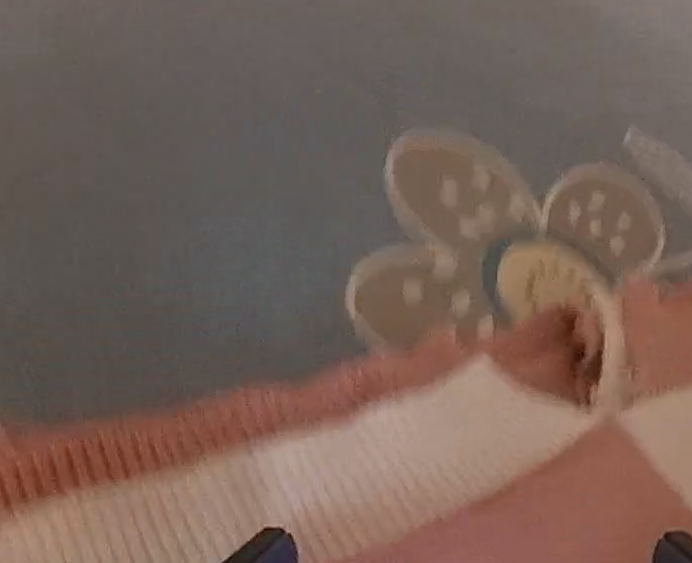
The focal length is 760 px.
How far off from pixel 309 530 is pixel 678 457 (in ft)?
0.430

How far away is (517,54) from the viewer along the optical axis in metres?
0.403

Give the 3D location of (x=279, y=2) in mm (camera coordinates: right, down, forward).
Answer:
(-37, -141, 362)

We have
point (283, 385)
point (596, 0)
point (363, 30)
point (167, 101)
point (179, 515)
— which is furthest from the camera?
point (596, 0)

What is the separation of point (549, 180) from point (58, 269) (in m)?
0.216

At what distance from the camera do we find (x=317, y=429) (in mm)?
199

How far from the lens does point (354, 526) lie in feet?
0.594

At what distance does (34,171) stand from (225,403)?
11.5 cm

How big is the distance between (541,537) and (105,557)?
0.382ft

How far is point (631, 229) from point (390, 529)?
0.207 m

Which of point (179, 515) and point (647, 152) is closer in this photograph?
point (179, 515)

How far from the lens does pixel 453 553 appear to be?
183mm

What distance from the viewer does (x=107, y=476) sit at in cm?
16.8

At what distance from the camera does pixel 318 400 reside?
21.2 centimetres

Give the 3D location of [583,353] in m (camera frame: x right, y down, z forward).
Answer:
(0.084, 0.025, 0.256)

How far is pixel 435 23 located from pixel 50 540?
33.2 cm

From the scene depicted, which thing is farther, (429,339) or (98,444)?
(429,339)

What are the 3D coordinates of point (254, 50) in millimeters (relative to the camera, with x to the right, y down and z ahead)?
(-44, -105, 329)

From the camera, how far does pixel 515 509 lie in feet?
0.648

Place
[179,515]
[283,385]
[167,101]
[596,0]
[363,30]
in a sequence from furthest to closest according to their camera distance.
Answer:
[596,0] → [363,30] → [167,101] → [283,385] → [179,515]

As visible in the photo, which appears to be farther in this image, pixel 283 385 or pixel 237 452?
pixel 283 385

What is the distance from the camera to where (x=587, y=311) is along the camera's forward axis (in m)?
0.272

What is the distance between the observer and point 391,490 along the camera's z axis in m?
0.192
